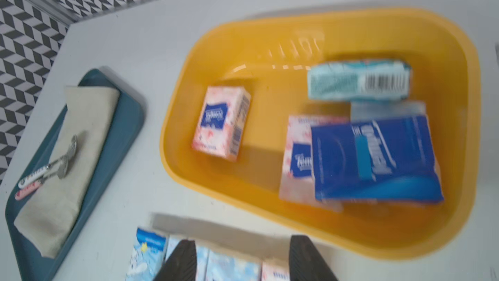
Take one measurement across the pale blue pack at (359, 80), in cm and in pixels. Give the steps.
Real size ≈ 2.8 cm
Endpoints: (359, 61), (359, 99)
Size in the image = 99 - 61 = 38 px
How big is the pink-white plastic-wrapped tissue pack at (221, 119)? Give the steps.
Real size ≈ 7.0 cm
Endpoints: (213, 154), (229, 87)
Size in the image = sqrt((229 - 213)^2 + (154 - 87)^2) = 69 px
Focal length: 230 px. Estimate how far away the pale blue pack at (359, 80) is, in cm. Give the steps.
Distance = focal length * real size / size in the image = 230 * 2.8 / 38 = 16.9 cm
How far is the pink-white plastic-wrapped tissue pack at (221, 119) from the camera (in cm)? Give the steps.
Distance = focal length * real size / size in the image = 230 * 7.0 / 69 = 23.3 cm
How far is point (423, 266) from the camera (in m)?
0.17
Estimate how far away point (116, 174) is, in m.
0.35
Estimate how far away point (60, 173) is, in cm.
39.2
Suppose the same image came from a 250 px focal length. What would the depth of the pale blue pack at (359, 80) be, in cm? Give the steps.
Distance = focal length * real size / size in the image = 250 * 2.8 / 38 = 18.4 cm
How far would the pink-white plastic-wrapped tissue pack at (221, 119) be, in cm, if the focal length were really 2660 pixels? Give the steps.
Distance = focal length * real size / size in the image = 2660 * 7.0 / 69 = 269.9 cm
